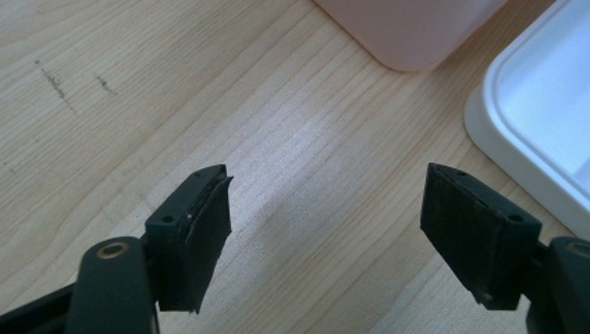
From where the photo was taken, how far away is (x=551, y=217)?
138 millimetres

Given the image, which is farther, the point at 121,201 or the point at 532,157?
the point at 121,201

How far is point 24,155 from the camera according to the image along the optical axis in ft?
0.50

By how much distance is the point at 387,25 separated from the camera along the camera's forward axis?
5.31 inches

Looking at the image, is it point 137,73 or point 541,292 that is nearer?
point 541,292

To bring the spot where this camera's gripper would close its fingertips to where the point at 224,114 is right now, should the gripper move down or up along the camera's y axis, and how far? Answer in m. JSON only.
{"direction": "up", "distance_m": 0.033}

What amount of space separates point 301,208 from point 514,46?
0.12m

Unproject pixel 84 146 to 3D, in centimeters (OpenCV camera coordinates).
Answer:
(-10.8, -1.0, 15.4)

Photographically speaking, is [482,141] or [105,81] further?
[105,81]

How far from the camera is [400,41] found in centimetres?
13.7

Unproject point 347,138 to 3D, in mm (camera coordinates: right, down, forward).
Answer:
(27, -14, 150)

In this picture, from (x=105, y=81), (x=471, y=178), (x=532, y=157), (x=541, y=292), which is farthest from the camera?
(x=105, y=81)

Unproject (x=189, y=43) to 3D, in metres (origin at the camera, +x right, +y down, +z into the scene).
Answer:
(-0.057, -0.067, 0.164)

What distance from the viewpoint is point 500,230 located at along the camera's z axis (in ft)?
0.22

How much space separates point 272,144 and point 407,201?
7.1cm

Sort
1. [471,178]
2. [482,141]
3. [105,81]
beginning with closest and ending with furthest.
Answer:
[471,178]
[482,141]
[105,81]

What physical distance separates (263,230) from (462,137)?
0.11 m

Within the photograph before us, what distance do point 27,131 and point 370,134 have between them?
178 millimetres

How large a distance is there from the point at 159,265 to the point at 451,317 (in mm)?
127

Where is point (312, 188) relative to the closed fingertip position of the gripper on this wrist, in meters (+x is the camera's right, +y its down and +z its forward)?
(-0.002, 0.004, 0.033)

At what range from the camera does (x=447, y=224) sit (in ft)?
0.29

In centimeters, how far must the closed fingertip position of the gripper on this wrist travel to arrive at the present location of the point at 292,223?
3.8

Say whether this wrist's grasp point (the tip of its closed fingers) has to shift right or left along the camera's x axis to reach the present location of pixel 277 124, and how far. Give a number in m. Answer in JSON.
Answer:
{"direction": "left", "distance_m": 0.019}

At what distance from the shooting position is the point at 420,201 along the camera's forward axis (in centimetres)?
14.3

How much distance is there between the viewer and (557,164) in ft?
0.38

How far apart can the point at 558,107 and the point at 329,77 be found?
11.6 centimetres

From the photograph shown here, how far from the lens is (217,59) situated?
161 millimetres
